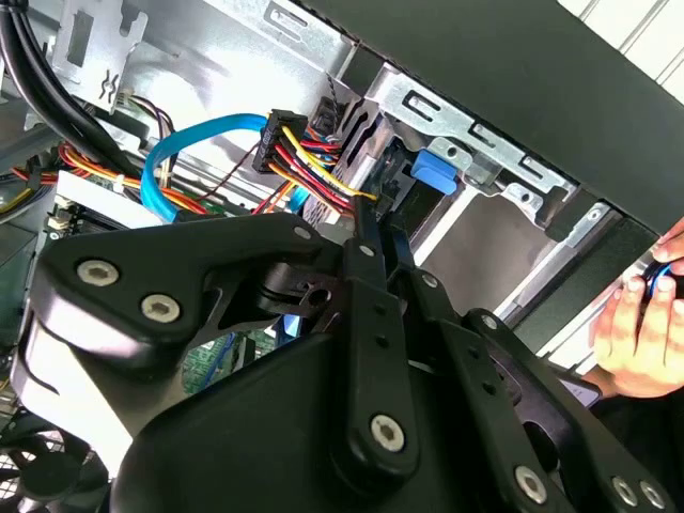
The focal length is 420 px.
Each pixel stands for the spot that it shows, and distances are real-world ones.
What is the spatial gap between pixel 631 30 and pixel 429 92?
0.787 ft

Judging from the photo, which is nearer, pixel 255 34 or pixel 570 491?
pixel 570 491

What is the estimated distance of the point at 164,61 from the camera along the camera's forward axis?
27.1 cm

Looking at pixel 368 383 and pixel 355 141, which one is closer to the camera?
pixel 368 383

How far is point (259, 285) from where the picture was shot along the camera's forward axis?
0.354 ft

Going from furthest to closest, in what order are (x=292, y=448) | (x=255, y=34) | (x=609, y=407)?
(x=609, y=407)
(x=255, y=34)
(x=292, y=448)

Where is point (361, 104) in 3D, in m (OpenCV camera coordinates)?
(0.011, -0.080, 0.226)

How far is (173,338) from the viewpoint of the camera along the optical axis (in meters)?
0.067

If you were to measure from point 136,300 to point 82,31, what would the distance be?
207 mm

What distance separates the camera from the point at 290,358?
79mm

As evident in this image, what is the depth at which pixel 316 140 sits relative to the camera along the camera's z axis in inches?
7.57

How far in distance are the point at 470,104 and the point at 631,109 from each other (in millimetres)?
51

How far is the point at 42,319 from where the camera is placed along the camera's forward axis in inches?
2.69

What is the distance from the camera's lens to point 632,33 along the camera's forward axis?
27.5 centimetres

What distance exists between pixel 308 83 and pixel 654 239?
0.217 m

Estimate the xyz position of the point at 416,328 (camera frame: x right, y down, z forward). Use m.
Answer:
(0.020, 0.020, 0.112)

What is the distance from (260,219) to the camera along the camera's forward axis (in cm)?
10.8

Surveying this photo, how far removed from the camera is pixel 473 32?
117mm

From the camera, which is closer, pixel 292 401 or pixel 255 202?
pixel 292 401

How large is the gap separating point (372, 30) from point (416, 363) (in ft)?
0.292

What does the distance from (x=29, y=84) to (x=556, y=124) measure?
191mm

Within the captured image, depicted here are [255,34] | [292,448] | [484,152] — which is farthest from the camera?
[255,34]

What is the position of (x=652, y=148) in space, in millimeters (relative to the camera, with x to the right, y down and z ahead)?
(101, -35, 136)
